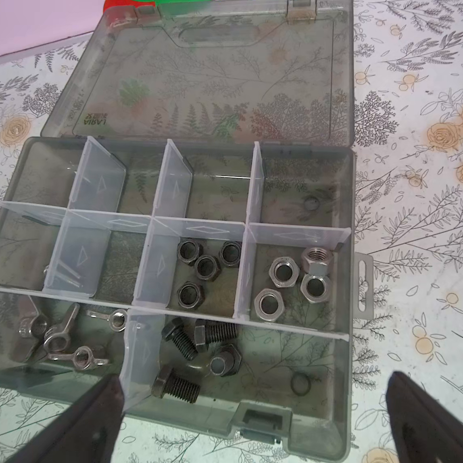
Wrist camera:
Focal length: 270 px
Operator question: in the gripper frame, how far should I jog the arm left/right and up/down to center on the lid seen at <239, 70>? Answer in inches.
Left by 0.8 inches, up by 4.2 inches.
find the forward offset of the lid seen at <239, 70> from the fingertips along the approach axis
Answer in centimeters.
29.0 centimeters.
